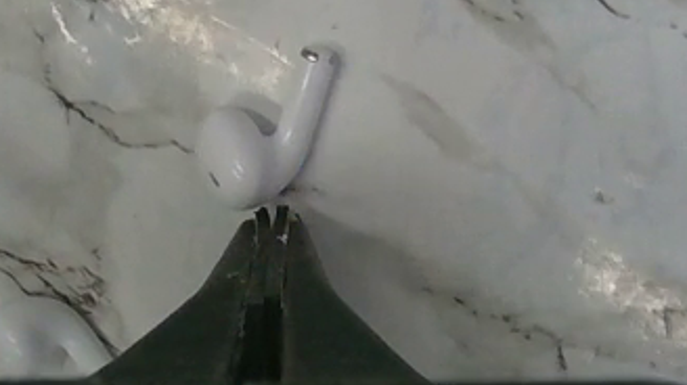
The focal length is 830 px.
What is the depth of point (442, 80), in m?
0.141
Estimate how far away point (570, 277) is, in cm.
14.6
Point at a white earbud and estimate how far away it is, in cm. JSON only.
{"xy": [250, 166], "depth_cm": 14.8}
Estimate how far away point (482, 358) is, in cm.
15.4
